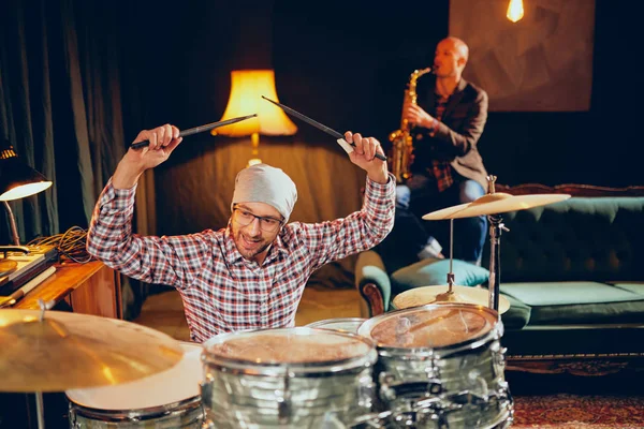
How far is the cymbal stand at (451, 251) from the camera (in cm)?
223.4
